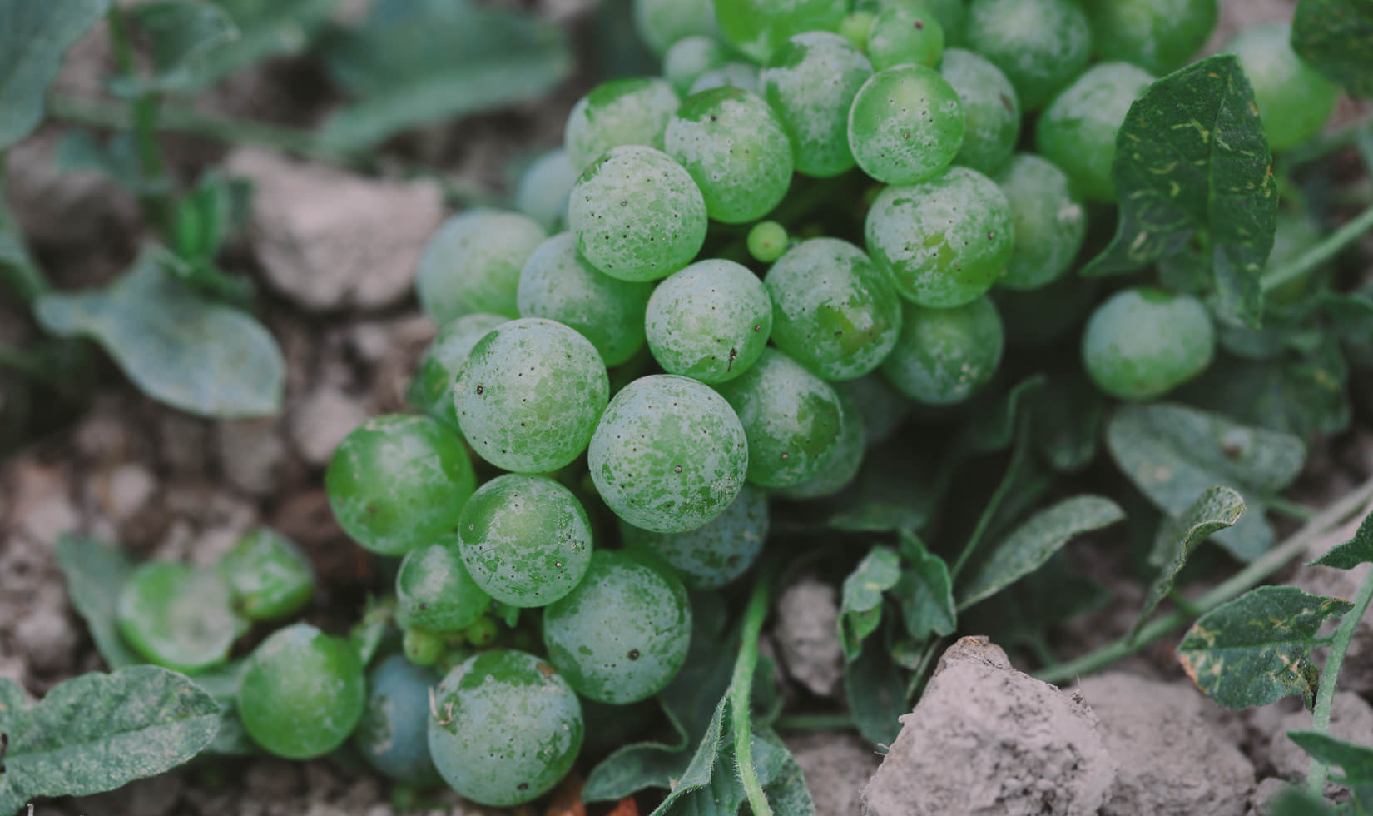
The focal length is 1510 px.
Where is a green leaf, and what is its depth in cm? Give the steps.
Position in the image: (1197, 183)
Edges: (1189, 65), (1222, 317)
Span in pixels = √((1222 − 1189)² + (317 − 65)²) = 254 px
Real span ≈ 2.9 cm
Distance from the camera = focal length × real span ÷ span in pixels = 1510 × 2.9 ÷ 254 = 17.2 cm
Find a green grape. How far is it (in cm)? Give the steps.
Position in the image: (667, 454)
Edges: (621, 517), (714, 392)
Span in pixels = √((714 − 621)² + (517 − 392)²) = 156 px
Real span ≈ 1.6 cm
Distance from the camera = focal length × real span ÷ span in pixels = 1510 × 1.6 ÷ 156 = 15.5 cm
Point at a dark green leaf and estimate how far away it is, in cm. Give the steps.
Position in the image: (1258, 646)
Edges: (1189, 676), (1351, 604)
Span in pixels = √((1351 − 1189)² + (676 − 604)²) = 177 px
Real span ≈ 1.8 cm
Distance from the camera = focal length × real span ÷ span in pixels = 1510 × 1.8 ÷ 177 = 15.4 cm
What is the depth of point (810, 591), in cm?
18.1
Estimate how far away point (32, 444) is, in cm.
21.5
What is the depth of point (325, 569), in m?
0.20
